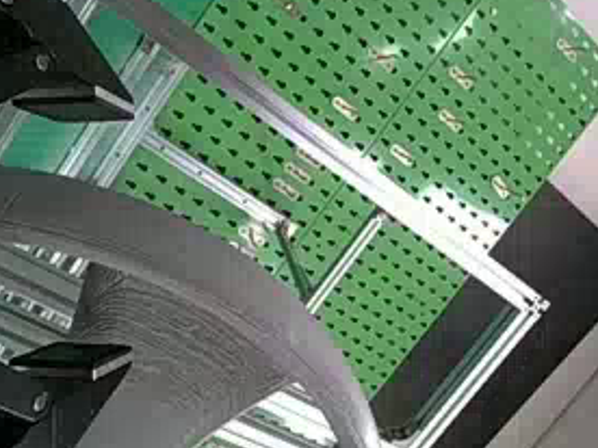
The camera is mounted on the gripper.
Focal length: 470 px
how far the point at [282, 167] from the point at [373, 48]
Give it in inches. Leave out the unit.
14.5
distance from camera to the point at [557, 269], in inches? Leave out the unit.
59.2
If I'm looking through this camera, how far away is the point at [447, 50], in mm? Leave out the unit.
1169
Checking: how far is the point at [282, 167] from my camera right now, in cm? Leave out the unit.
118.4
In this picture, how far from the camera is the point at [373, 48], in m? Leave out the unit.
1.139
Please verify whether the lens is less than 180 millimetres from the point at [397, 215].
No
